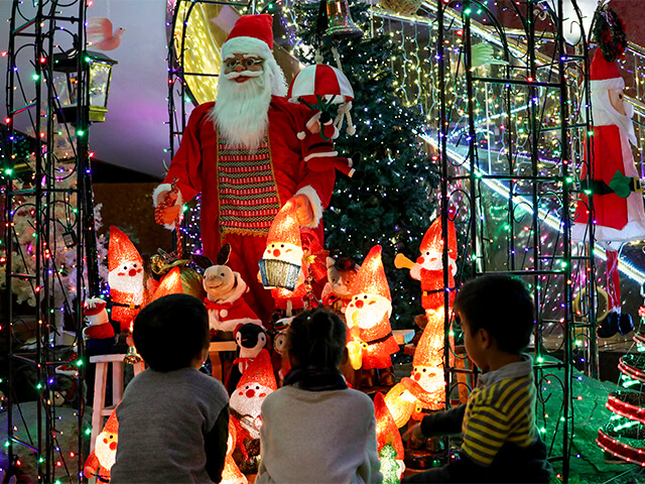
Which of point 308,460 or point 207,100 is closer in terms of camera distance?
point 308,460

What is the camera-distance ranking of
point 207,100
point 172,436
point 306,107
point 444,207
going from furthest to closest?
point 207,100 > point 306,107 > point 444,207 > point 172,436

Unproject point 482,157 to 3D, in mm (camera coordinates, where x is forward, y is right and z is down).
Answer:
(8703, 1934, -1019)

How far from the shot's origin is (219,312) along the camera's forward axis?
370cm

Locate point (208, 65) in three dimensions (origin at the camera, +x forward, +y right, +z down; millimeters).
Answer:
(7547, -1201, -1857)

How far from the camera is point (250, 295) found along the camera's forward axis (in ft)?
13.5

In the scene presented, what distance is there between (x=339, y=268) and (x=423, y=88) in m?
5.59

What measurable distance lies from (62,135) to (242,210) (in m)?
4.36

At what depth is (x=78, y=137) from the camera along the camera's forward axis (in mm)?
3713

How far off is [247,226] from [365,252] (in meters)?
2.72

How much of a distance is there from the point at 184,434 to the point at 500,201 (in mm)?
7114

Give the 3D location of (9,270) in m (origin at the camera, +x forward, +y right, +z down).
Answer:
(3.81, -1.66, 0.15)

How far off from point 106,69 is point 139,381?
10.3 ft

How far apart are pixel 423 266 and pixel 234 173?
48.3 inches

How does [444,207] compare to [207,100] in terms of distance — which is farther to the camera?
[207,100]

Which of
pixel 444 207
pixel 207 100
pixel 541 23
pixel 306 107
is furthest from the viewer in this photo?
pixel 541 23

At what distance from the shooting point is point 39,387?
361cm

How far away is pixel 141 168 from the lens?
1056cm

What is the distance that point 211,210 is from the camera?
4227 millimetres

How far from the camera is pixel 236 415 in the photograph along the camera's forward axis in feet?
11.0

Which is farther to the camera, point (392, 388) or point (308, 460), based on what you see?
point (392, 388)

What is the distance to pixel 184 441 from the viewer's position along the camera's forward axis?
80.5 inches

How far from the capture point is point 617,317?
5.51 meters
